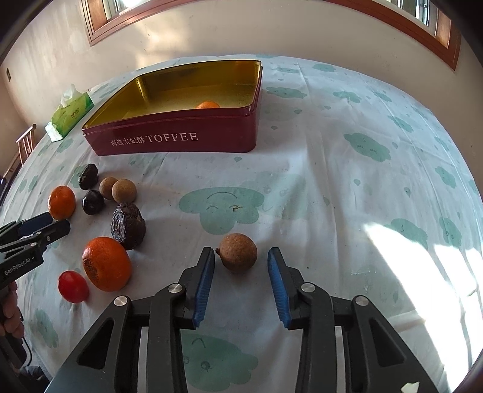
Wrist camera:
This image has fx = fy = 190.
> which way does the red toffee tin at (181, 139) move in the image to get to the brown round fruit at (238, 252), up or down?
Down
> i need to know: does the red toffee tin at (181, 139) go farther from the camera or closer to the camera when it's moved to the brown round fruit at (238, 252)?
Closer
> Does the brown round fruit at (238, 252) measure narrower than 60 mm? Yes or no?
Yes
